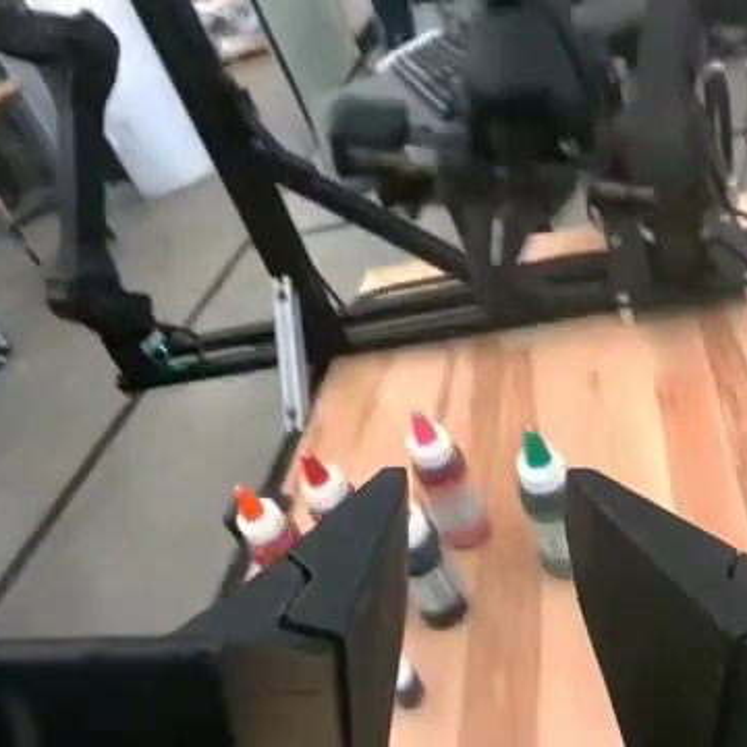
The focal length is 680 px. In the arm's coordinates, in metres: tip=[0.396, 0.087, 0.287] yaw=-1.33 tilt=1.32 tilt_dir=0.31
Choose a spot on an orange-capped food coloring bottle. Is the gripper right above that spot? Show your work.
Orange-capped food coloring bottle: pixel (266, 528)
Going straight down, the gripper lands: below the image
Offset right in the image ≈ -0.169 m
Offset up in the image ≈ 0.212 m
Image right, in the arm's axes = (cos(yaw), sin(yaw)) = (cos(-1.33), sin(-1.33)) = (0.238, -0.971)
Image up, in the arm's axes = (-sin(yaw), cos(yaw)) = (0.971, 0.238)
Move = offset right × image right + offset up × image up = -0.169 × (0.238, -0.971) + 0.212 × (0.971, 0.238) = (0.166, 0.215) m
Goal = tip + move = (0.396, 0.087) + (0.166, 0.215) = (0.562, 0.302) m
Length of the move = √(0.166² + 0.215²) = 0.272 m
Lined up (within 0.02 m)? 0.272 ≥ 0.02, so no
